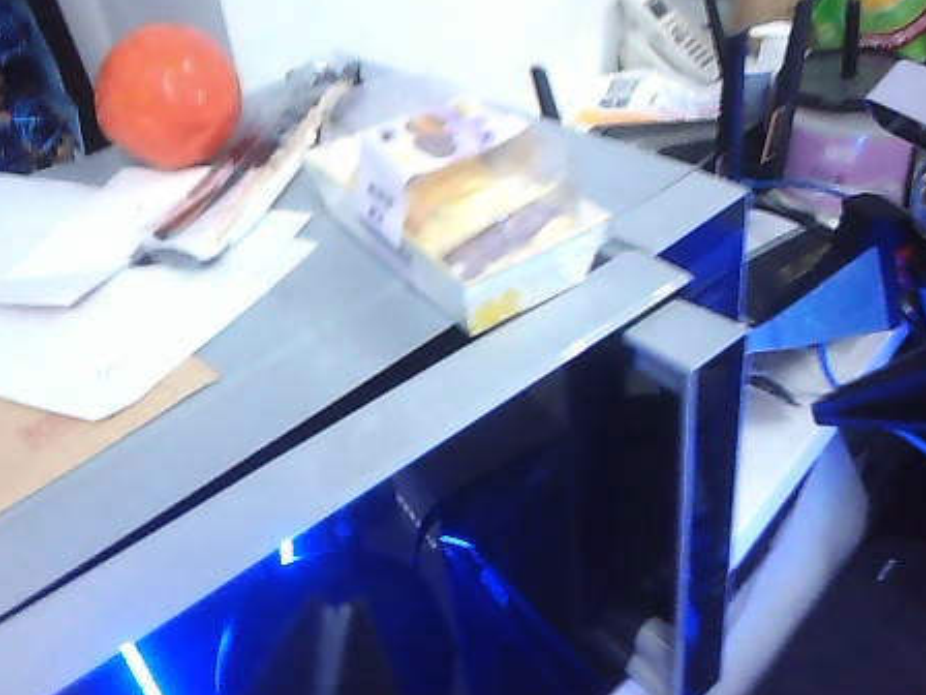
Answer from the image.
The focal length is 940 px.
A pointer held at the orange ball at pixel (170,94) should indicate the vertical handle strip at pixel (687,509). Which way in the image does it aim horizontally, left or right? Answer in JSON.
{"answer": "right"}

If the camera were centred on the orange ball at pixel (170,94) and should pan to centre the vertical handle strip at pixel (687,509), which pan direction would be an error, left or right? Answer in JSON.
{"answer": "left"}

If objects in the photo were listed from top to bottom, which of the vertical handle strip at pixel (687,509) or the orange ball at pixel (170,94) would come earlier? Answer in JSON.
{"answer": "the orange ball"}

